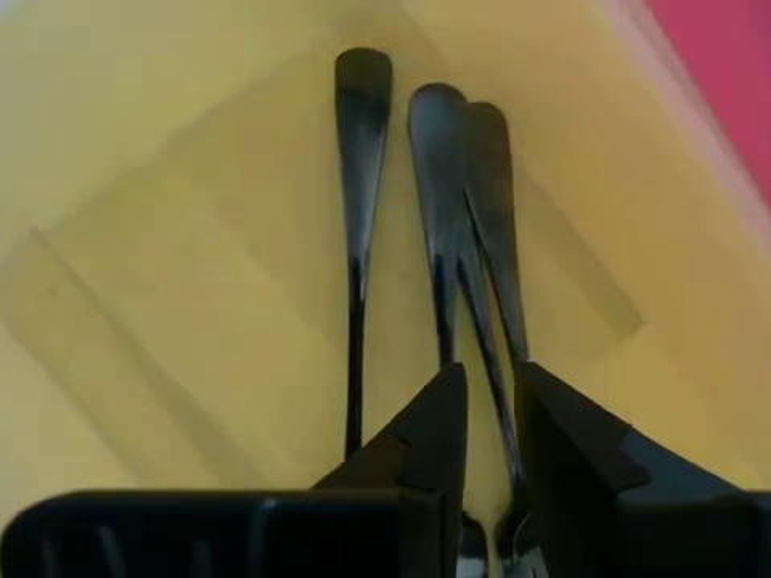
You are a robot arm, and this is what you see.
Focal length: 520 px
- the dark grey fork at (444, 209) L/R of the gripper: Left.
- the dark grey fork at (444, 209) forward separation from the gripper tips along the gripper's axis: 3.0 in.
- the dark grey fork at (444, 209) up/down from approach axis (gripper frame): Up: 0.8 in.
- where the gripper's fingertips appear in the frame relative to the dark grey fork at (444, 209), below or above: Below.
